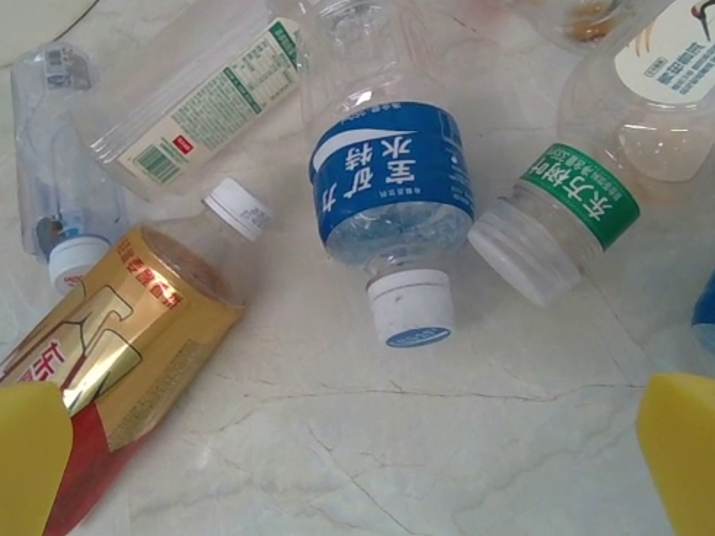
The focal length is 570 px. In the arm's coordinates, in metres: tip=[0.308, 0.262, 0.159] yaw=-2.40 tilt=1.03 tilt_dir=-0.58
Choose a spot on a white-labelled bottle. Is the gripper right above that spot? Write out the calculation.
White-labelled bottle: at (201, 102)
Where the gripper would land: (505, 467)
Offset right in the picture ≈ -0.119 m
Offset up in the picture ≈ 0.171 m
Picture right, in the arm's axes = (cos(yaw), sin(yaw)) = (cos(-2.40), sin(-2.40)) = (-0.737, -0.675)
Picture up, in the arm's axes = (-sin(yaw), cos(yaw)) = (0.675, -0.737)
Move = offset right × picture right + offset up × picture up = -0.119 × (-0.737, -0.675) + 0.171 × (0.675, -0.737) = (0.203, -0.046) m
Goal = tip + move = (0.308, 0.262) + (0.203, -0.046) = (0.511, 0.216) m
Length of the move = √(0.203² + (-0.046)²) = 0.208 m
Lined up (within 0.02 m)? 0.208 ≥ 0.02, so no
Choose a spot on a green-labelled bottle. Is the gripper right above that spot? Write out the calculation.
Green-labelled bottle: at (583, 195)
Where the gripper would land: (505, 467)
Offset right in the picture ≈ 0.046 m
Offset up in the picture ≈ 0.078 m
Picture right, in the arm's axes = (cos(yaw), sin(yaw)) = (cos(-2.40), sin(-2.40)) = (-0.737, -0.675)
Picture up, in the arm's axes = (-sin(yaw), cos(yaw)) = (0.675, -0.737)
Move = offset right × picture right + offset up × picture up = 0.046 × (-0.737, -0.675) + 0.078 × (0.675, -0.737) = (0.019, -0.089) m
Goal = tip + move = (0.308, 0.262) + (0.019, -0.089) = (0.327, 0.173) m
Length of the move = √(0.019² + (-0.089)²) = 0.091 m
Lined up (within 0.02 m)? 0.091 ≥ 0.02, so no
